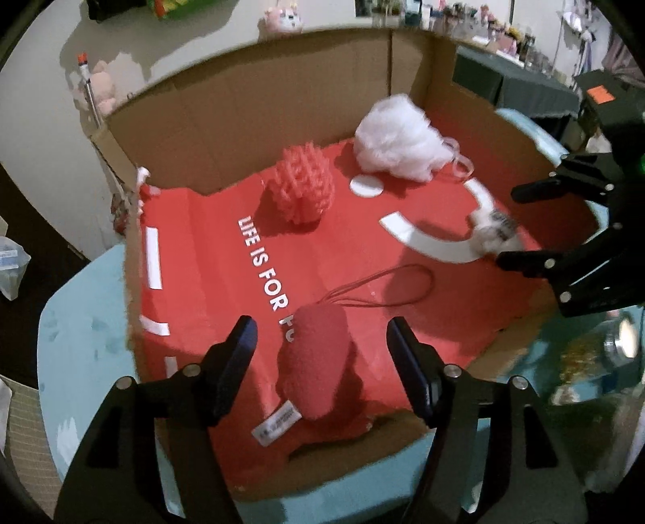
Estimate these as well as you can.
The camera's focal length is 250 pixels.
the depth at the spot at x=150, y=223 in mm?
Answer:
175
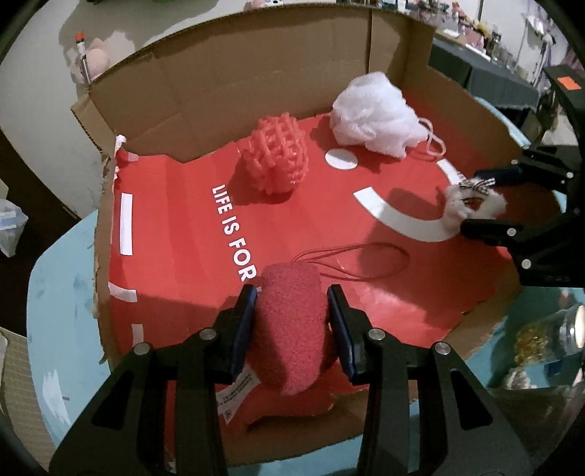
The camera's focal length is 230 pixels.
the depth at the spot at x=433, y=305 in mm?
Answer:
134
